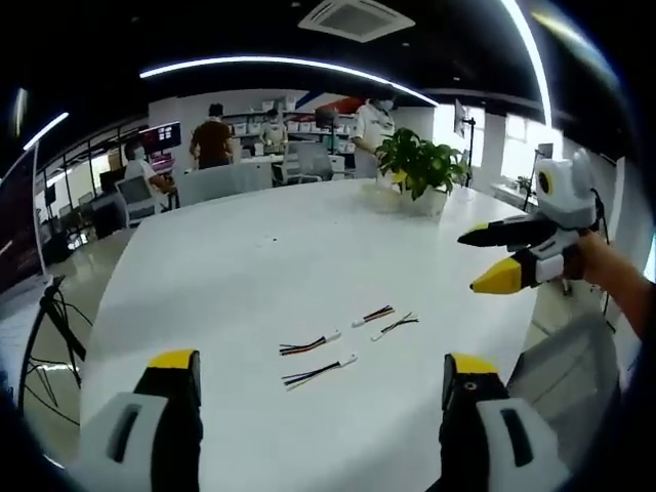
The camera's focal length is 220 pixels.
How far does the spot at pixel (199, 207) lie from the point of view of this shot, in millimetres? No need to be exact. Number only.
854
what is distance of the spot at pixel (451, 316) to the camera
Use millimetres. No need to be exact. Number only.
330
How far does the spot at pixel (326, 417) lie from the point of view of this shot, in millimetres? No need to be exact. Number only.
194
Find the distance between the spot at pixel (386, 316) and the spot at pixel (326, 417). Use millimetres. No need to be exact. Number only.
194
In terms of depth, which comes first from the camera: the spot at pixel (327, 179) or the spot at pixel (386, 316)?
spot at pixel (386, 316)
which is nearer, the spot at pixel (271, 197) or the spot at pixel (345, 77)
spot at pixel (271, 197)
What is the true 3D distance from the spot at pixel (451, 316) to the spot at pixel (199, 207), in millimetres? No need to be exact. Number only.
1015
